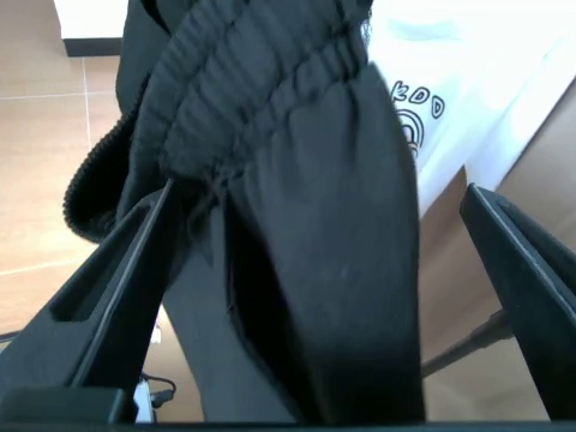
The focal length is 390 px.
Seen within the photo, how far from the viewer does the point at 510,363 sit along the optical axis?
818 millimetres

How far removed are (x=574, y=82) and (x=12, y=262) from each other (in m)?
1.478

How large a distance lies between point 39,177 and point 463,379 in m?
1.523

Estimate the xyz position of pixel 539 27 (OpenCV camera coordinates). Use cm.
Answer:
(31.8, -23.9, 48.0)

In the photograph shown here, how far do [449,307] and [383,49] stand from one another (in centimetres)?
70.6

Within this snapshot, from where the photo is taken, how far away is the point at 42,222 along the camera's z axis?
1.315 m

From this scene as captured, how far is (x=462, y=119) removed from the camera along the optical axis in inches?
23.08

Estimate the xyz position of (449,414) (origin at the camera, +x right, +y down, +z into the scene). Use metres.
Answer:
(0.439, 0.541, 1.043)

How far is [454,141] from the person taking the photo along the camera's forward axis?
62.6 centimetres

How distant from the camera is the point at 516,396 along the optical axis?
0.846m

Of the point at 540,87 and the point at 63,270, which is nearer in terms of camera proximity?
the point at 540,87

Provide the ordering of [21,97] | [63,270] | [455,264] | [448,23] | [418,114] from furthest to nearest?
[21,97] → [63,270] → [455,264] → [418,114] → [448,23]

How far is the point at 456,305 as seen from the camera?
95.9 cm

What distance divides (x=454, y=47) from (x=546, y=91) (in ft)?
0.504

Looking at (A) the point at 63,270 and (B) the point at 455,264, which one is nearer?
(B) the point at 455,264

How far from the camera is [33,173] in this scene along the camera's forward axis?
1409mm

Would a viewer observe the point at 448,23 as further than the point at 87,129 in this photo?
No

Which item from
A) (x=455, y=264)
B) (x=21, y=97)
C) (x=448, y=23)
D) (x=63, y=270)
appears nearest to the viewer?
(x=448, y=23)

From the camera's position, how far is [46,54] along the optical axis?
5.802 ft

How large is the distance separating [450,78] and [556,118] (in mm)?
167

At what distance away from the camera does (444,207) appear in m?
0.799

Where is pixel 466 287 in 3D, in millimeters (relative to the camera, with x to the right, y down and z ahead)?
(417, 167, 900)

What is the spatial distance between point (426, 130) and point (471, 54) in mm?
140
